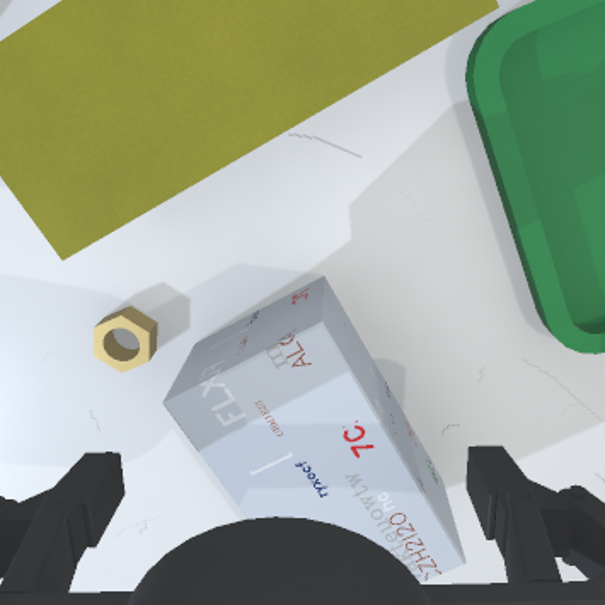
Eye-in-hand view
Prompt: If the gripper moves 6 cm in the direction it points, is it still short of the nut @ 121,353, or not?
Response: Nope

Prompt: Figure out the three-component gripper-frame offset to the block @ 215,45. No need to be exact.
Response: 1 cm to the left / 12 cm up / 3 cm back

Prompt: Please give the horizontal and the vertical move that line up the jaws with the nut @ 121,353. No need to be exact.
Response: 6 cm to the left / 2 cm up

